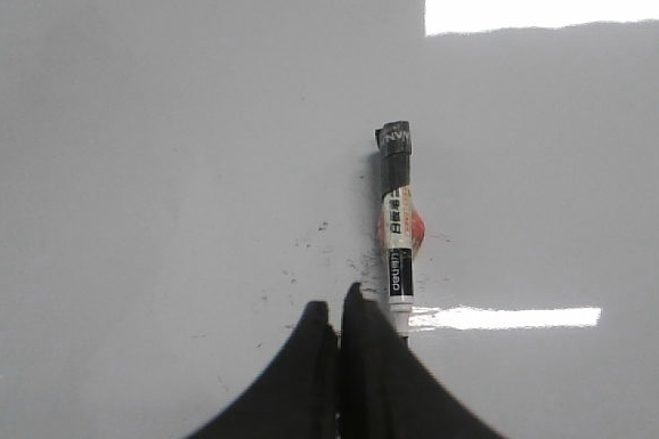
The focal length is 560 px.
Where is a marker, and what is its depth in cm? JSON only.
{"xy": [401, 229], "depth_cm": 33.1}
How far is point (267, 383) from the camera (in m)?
0.09
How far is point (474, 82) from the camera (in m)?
0.38
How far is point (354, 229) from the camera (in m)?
0.36
